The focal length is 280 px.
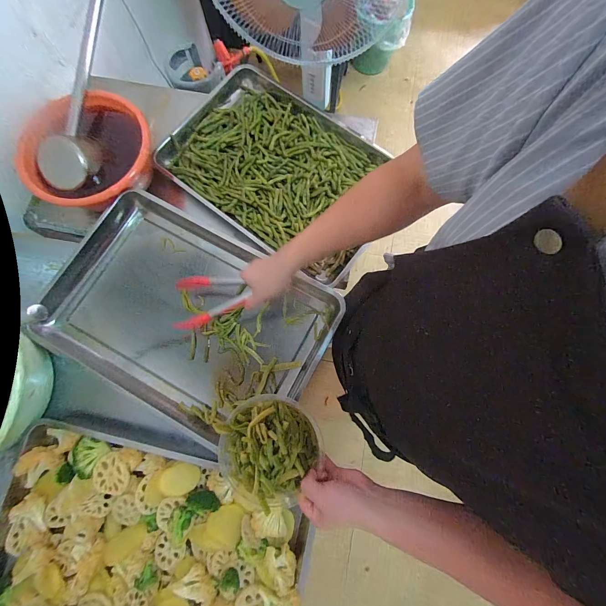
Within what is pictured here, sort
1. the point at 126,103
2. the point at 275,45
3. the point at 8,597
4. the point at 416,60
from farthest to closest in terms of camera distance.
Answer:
the point at 416,60 → the point at 275,45 → the point at 126,103 → the point at 8,597

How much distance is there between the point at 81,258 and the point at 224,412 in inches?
17.18

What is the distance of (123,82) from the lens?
71.7 cm

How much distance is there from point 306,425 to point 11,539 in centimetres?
51.2

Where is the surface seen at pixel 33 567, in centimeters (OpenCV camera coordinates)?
(-42.0, 41.2, 43.3)

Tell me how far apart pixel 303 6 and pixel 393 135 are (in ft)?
3.520

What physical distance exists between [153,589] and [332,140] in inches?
36.77

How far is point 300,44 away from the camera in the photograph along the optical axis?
69.6cm

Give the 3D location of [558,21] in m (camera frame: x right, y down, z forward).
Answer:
(0.143, -0.158, 0.156)

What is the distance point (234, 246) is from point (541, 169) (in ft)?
1.704

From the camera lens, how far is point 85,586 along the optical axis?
420 mm

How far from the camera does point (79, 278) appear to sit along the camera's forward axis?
577mm

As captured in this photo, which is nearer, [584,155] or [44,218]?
[584,155]

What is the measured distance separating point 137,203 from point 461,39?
181.4 centimetres

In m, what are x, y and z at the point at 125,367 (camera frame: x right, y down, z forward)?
(-0.347, 0.127, 0.543)

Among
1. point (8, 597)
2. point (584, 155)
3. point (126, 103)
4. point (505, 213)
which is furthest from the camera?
point (126, 103)

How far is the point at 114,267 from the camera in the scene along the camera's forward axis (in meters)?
0.594

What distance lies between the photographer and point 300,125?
27.31 inches

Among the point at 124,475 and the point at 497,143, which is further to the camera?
the point at 124,475

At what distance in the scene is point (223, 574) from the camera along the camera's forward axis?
44.4cm

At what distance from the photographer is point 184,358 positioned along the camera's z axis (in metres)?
0.566

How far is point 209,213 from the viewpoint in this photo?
2.070 feet

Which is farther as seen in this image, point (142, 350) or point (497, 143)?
point (142, 350)
